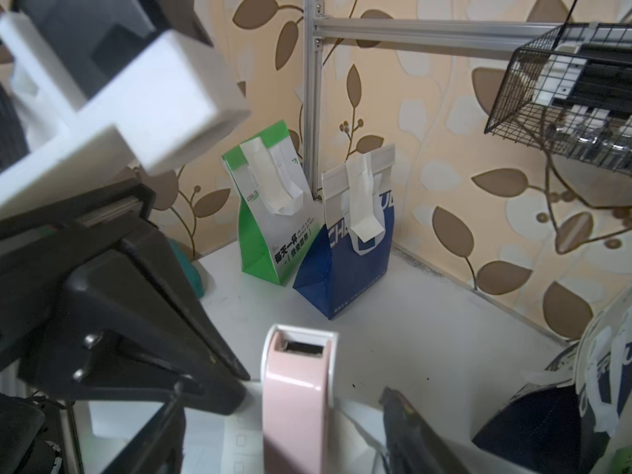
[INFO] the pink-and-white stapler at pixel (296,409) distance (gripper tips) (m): 0.010
